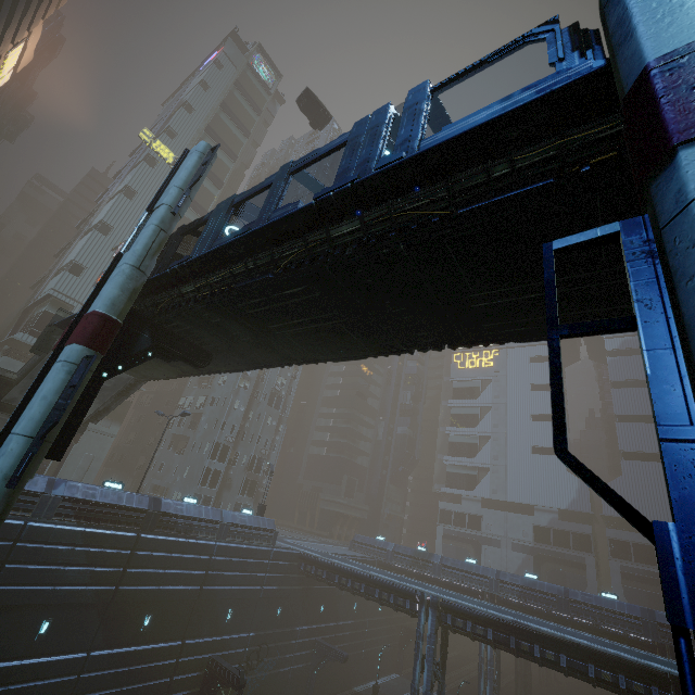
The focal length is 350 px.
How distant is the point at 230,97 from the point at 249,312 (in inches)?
2337

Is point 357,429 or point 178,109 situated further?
point 357,429

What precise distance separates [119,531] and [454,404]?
64.4 meters

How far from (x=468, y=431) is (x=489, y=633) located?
164 feet

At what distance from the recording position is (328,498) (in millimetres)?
59750

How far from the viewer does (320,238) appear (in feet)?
24.3

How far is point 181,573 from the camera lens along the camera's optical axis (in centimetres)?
2394

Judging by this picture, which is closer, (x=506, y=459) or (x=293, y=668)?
(x=293, y=668)

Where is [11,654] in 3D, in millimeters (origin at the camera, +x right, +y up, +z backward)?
(-16639, -15187, -17203)

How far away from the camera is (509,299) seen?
7.33 m

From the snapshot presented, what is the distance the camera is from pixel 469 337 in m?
8.96

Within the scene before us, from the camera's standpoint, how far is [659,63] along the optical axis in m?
2.80

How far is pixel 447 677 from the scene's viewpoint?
4603cm

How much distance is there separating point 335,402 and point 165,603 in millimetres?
49070

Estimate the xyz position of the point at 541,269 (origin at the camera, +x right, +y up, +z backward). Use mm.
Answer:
(3582, 1435, -6422)

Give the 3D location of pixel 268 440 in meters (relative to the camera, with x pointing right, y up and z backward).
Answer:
(-11.10, -13.09, -49.00)

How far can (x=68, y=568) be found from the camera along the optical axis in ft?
62.8

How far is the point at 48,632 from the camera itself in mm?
18359

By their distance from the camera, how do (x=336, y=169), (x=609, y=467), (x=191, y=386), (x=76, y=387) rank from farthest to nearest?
(x=609, y=467) → (x=336, y=169) → (x=191, y=386) → (x=76, y=387)

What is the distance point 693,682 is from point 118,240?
2000 inches

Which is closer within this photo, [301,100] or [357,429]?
[301,100]

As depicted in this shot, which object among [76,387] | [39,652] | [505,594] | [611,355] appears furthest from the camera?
[611,355]

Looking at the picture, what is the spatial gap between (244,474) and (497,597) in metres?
31.4
